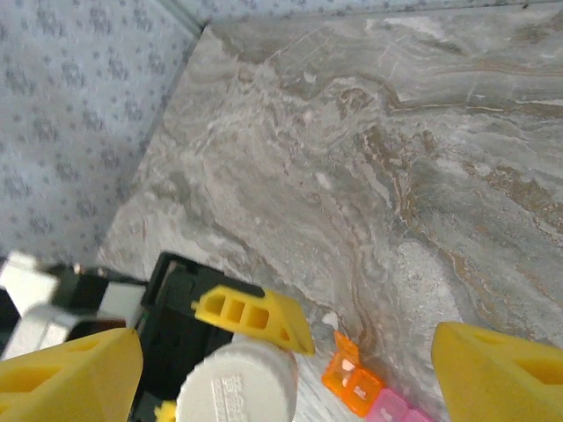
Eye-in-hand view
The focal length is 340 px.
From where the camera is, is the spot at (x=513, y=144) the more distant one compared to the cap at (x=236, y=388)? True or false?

true

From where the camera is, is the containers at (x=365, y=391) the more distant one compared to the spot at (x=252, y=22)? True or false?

false

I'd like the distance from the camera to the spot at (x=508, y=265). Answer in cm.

The camera is 32.4 centimeters from the spot at (x=508, y=265).

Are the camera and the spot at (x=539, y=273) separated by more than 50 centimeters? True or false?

false

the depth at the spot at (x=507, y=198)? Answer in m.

Roughly 0.341 meters.

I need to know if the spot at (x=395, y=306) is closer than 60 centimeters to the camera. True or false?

true

